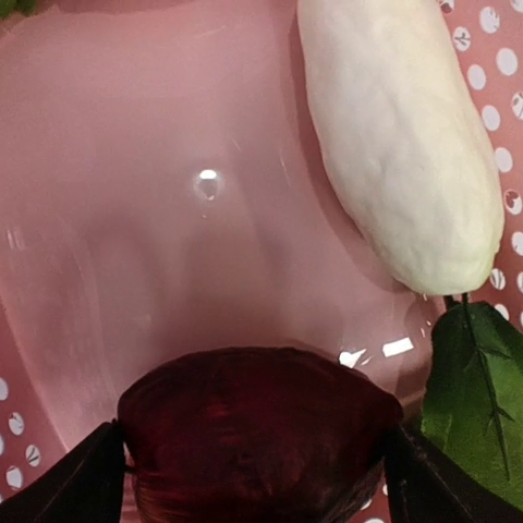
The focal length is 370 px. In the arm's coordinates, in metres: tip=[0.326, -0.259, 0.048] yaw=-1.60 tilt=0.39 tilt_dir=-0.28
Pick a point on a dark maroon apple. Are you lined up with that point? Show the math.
Dark maroon apple: pixel (251, 435)
Spot straight below the gripper: (254, 444)
Offset right in the image ≈ -0.002 m
Offset up in the image ≈ 0.011 m
Image right, in the arm's axes = (cos(yaw), sin(yaw)) = (cos(-1.60), sin(-1.60)) = (-0.029, -1.000)
Image up, in the arm's axes = (-sin(yaw), cos(yaw)) = (1.000, -0.029)
Move = offset right × image right + offset up × image up = -0.002 × (-0.029, -1.000) + 0.011 × (1.000, -0.029) = (0.011, 0.002) m
New position = tip + move = (0.326, -0.259) + (0.011, 0.002) = (0.337, -0.257) m
Length of the move = √(0.011² + 0.002²) = 0.011 m
Lined up (within 0.02 m)? 0.011 < 0.02, so yes
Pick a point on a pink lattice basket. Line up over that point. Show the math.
Pink lattice basket: pixel (124, 209)
Spot straight below the gripper: (254, 444)
Offset right in the image ≈ -0.043 m
Offset up in the image ≈ 0.066 m
Image right, in the arm's axes = (cos(yaw), sin(yaw)) = (cos(-1.60), sin(-1.60)) = (-0.029, -1.000)
Image up, in the arm's axes = (-sin(yaw), cos(yaw)) = (1.000, -0.029)
Move = offset right × image right + offset up × image up = -0.043 × (-0.029, -1.000) + 0.066 × (1.000, -0.029) = (0.067, 0.041) m
New position = tip + move = (0.326, -0.259) + (0.067, 0.041) = (0.393, -0.218) m
Length of the move = √(0.067² + 0.041²) = 0.079 m
Lined up before the move (within 0.02 m)? 0.079 ≥ 0.02, so no
